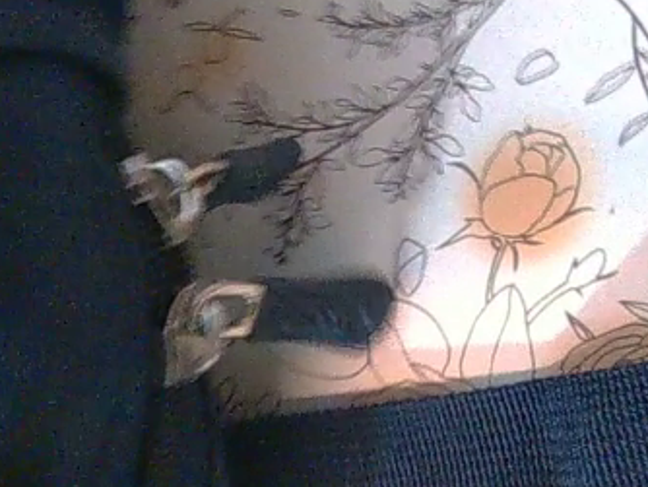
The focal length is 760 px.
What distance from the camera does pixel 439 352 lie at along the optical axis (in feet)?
0.44

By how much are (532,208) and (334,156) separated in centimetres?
3.8

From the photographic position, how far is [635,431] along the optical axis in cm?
11.8

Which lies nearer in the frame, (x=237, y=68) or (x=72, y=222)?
(x=72, y=222)

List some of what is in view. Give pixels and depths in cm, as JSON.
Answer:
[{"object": "dark strap", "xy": [590, 441], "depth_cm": 12.2}]

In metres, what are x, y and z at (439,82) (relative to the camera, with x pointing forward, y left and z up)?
(0.132, -0.020, 0.028)

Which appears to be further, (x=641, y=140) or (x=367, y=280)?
(x=367, y=280)

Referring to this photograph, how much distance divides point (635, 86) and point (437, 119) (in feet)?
0.11

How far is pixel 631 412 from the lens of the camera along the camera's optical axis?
118mm

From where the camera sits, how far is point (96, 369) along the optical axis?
9.4cm

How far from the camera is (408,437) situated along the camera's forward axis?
0.14 m

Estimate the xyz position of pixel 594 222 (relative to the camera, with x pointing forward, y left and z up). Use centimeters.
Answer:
(12.2, -4.4, 0.3)

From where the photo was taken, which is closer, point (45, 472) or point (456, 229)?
point (45, 472)

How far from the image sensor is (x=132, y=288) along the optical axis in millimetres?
102

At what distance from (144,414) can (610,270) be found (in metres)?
0.08

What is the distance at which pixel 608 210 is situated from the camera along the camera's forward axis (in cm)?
12.1

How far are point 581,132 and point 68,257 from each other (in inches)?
3.20

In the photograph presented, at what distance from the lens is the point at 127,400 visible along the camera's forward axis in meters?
0.10
